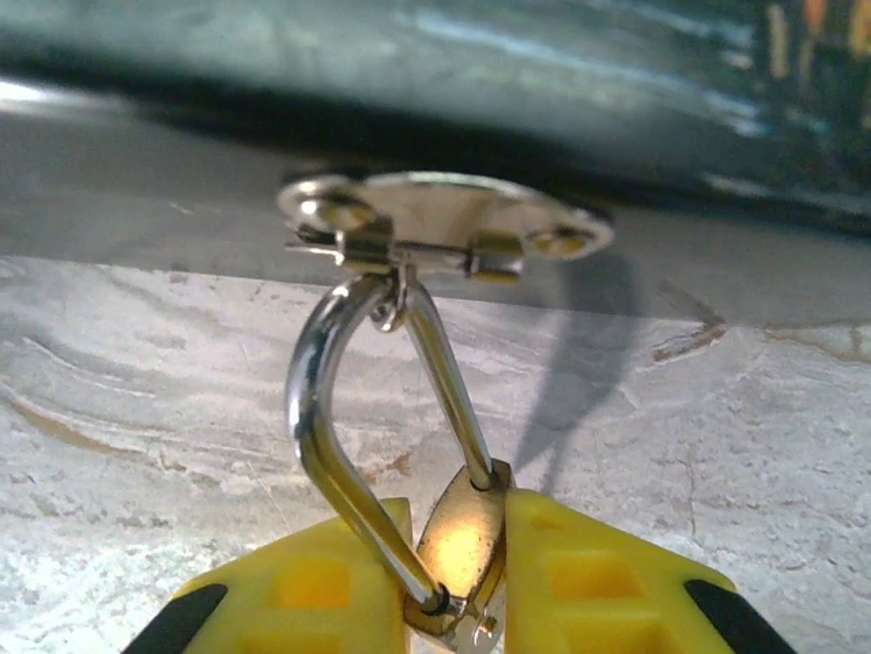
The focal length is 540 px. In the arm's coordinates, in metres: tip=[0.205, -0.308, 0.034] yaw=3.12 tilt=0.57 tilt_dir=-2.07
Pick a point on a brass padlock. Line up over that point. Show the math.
Brass padlock: pixel (463, 534)
Going straight down, the gripper lands at: (449, 529)
Gap right in the picture ≈ 0.001 m
Gap up in the picture ≈ 0.000 m
Picture right, in the arm's axes = (cos(yaw), sin(yaw)) = (cos(3.12), sin(3.12)) = (-1.000, 0.022)
Picture up, in the arm's axes = (-sin(yaw), cos(yaw)) = (-0.022, -1.000)
Move = gap right × picture right + gap up × picture up = 0.001 × (-1.000, 0.022) + 0.000 × (-0.022, -1.000) = (-0.001, 0.000) m
Target = tip + move = (0.205, -0.308) + (-0.001, 0.000) = (0.204, -0.308) m
Length of the move = √((-0.001)² + 0.000²) = 0.001 m
Lined up to begin with (within 0.02 m)? 0.001 < 0.02, so yes
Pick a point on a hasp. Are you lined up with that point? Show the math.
Hasp: pixel (442, 225)
Going straight down, the gripper lands at: (449, 529)
Gap right in the picture ≈ -0.014 m
Gap up in the picture ≈ 0.042 m
Picture right, in the arm's axes = (cos(yaw), sin(yaw)) = (cos(3.12), sin(3.12)) = (-1.000, 0.022)
Picture up, in the arm's axes = (-sin(yaw), cos(yaw)) = (-0.022, -1.000)
Move = gap right × picture right + gap up × picture up = -0.014 × (-1.000, 0.022) + 0.042 × (-0.022, -1.000) = (0.013, -0.042) m
Target = tip + move = (0.205, -0.308) + (0.013, -0.042) = (0.218, -0.350) m
Length of the move = √(0.013² + (-0.042)²) = 0.044 m
Lined up (within 0.02 m)? 0.044 ≥ 0.02, so no
